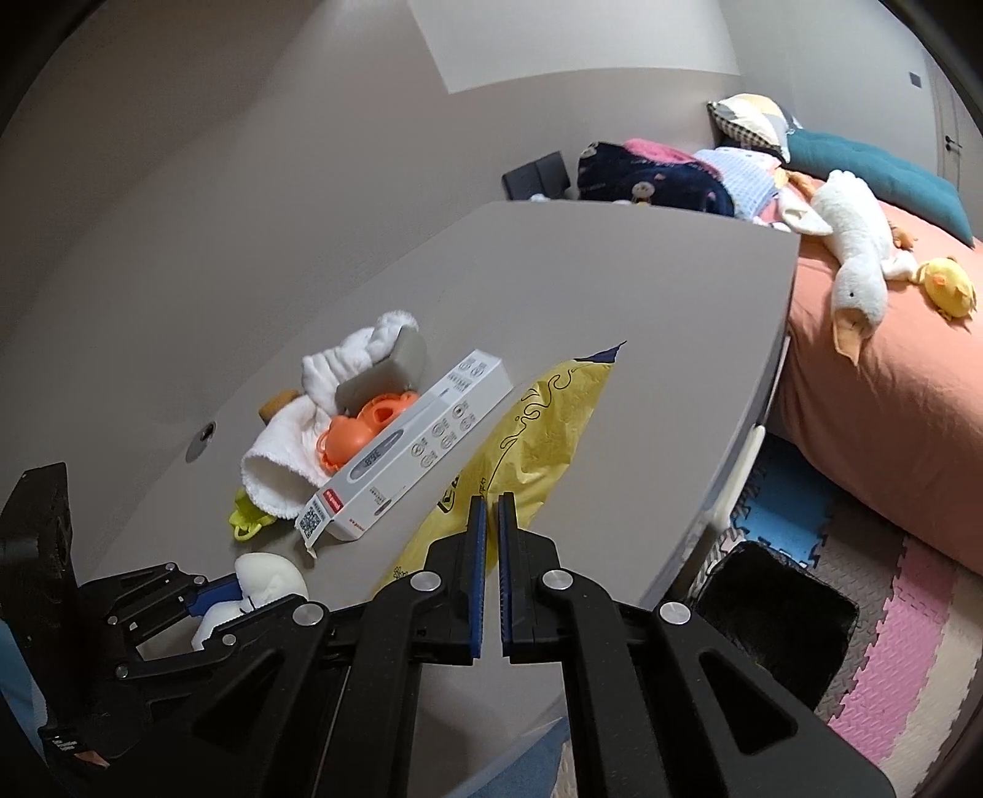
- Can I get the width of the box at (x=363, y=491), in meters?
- 0.036 meters
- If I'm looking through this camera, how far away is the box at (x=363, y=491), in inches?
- 7.9 inches
